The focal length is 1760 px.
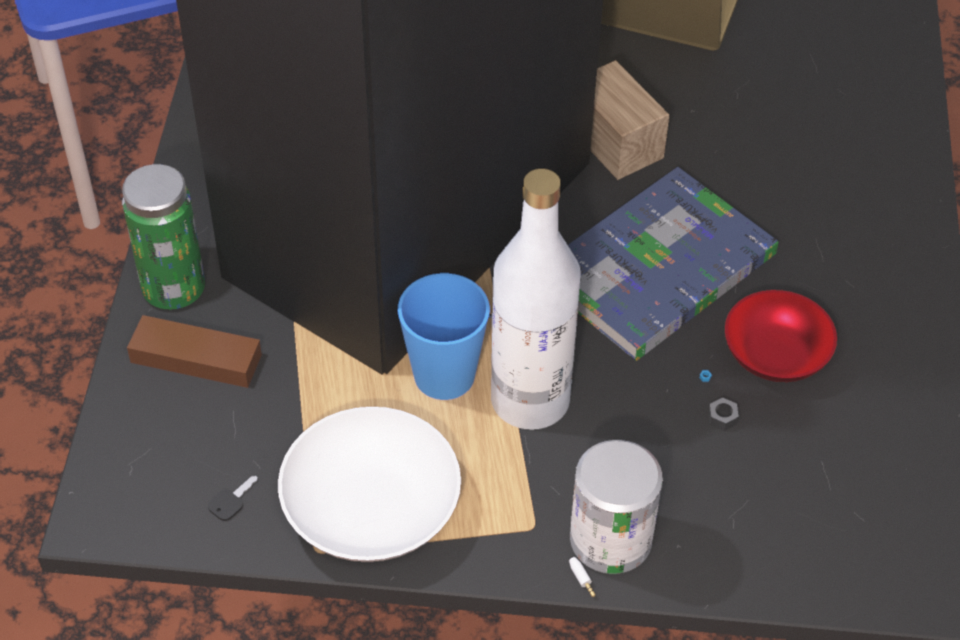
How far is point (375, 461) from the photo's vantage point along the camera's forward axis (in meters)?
1.637

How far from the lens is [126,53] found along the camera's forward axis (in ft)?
10.826

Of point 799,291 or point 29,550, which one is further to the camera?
point 29,550

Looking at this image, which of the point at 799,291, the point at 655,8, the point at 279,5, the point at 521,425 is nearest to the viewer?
the point at 279,5

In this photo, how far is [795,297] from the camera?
1.732m

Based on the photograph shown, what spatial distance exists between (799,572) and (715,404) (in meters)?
0.186

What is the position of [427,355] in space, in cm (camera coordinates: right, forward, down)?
(-4.8, 162.1, 3.3)

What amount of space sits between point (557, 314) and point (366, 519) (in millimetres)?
259

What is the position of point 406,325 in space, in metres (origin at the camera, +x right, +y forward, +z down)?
(-0.067, 1.612, 0.005)

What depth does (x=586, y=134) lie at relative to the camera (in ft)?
6.026

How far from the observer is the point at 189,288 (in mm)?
1735

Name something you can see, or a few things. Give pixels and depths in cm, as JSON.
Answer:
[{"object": "key", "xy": [229, 501], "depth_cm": 161.1}, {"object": "cup", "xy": [444, 320], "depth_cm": 169.0}]

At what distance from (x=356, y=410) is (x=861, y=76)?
0.733 m

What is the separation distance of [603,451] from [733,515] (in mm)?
168

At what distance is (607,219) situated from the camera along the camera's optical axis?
1.810m

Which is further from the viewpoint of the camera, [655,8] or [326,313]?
[655,8]

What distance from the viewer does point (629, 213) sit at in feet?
5.957

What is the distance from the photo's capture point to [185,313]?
1752mm
